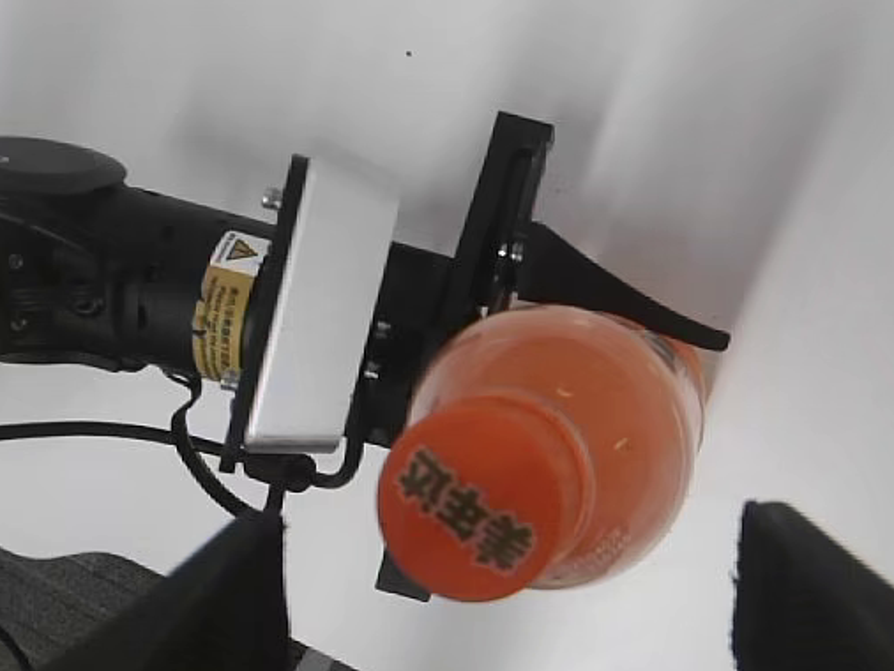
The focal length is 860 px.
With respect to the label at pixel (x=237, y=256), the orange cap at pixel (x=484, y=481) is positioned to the right in the frame.
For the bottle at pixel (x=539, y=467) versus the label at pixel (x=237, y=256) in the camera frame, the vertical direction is down.
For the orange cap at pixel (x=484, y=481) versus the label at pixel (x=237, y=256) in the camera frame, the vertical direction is down.
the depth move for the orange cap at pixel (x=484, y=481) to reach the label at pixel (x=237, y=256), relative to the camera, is farther
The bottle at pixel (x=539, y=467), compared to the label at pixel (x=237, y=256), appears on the right side in the image.
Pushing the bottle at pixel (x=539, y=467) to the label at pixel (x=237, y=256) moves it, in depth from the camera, farther
